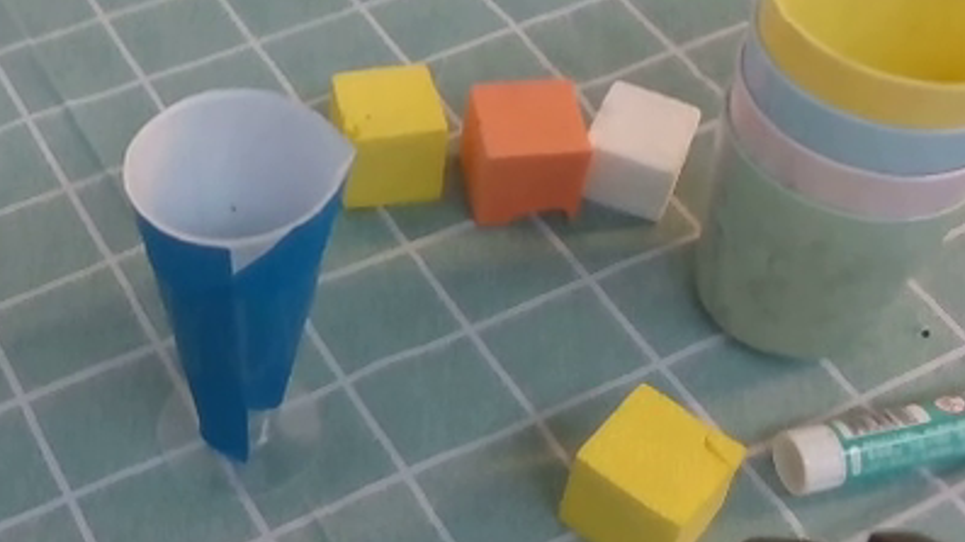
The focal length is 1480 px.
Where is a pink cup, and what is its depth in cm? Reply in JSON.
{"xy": [839, 181], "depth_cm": 40.3}
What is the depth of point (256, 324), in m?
0.386
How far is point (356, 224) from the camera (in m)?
0.518
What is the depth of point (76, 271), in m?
0.503
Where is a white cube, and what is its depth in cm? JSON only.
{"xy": [640, 149], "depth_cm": 50.4}
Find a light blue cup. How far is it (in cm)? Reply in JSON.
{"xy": [854, 130], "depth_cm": 39.0}
